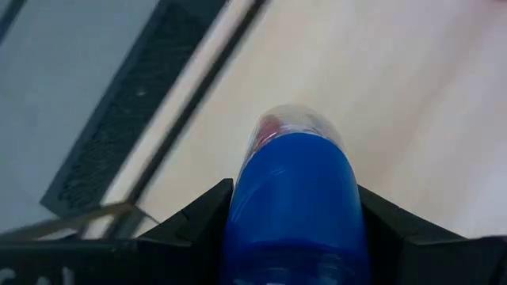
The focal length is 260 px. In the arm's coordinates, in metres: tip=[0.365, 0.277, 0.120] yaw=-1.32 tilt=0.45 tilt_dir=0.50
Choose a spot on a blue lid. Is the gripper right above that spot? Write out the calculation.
Blue lid: at (293, 207)
Spot straight below the gripper: (279, 189)
Offset right in the image: about 0.005 m
Offset up in the image: about 0.000 m
Image right, in the arm's axes = (cos(yaw), sin(yaw)) = (cos(-1.32), sin(-1.32)) = (0.248, -0.969)
Image up, in the arm's axes = (-sin(yaw), cos(yaw)) = (0.969, 0.248)
Move = offset right * image right + offset up * image up = 0.005 * (0.248, -0.969) + 0.000 * (0.969, 0.248) = (0.001, -0.005) m
New position = tip + move = (0.365, 0.277) + (0.001, -0.005) = (0.366, 0.272) m
Distance to move = sqrt(0.001^2 + (-0.005)^2) = 0.005 m
Lined up (within 0.02 m)? 0.005 < 0.02, so yes
